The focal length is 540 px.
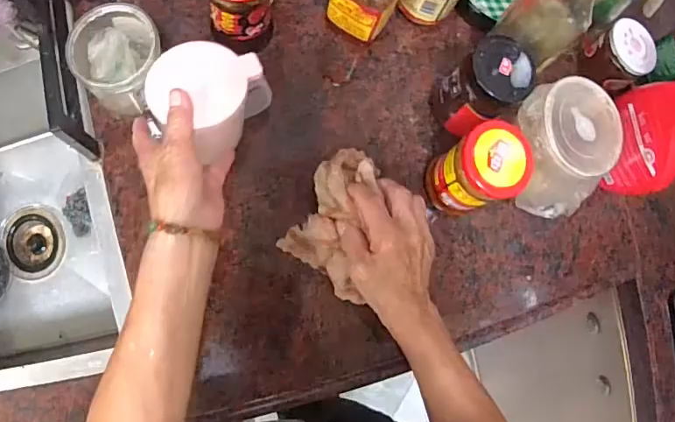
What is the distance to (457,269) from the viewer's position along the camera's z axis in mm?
549

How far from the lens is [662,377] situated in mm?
568

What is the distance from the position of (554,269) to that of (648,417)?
0.920 feet

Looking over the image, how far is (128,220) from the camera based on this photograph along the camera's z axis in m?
0.508

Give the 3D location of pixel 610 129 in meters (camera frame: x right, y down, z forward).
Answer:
(0.247, -0.068, 0.436)

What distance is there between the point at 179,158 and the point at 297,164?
17.4cm

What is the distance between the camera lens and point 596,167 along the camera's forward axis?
16.93 inches

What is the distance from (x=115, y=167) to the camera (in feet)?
1.685

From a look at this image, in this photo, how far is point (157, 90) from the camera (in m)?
0.429

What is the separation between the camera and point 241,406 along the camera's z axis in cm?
49.9

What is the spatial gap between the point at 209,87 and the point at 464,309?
33.5 cm

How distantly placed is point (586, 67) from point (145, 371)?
1.904 ft

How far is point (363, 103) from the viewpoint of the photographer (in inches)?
22.10

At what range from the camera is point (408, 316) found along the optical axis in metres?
0.452

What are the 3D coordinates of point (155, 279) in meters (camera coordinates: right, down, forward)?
(-0.131, 0.051, 0.375)

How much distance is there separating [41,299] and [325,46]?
52.1cm

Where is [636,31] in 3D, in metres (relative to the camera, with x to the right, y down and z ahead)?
(0.353, -0.195, 0.529)

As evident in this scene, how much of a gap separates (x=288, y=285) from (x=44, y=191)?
427mm
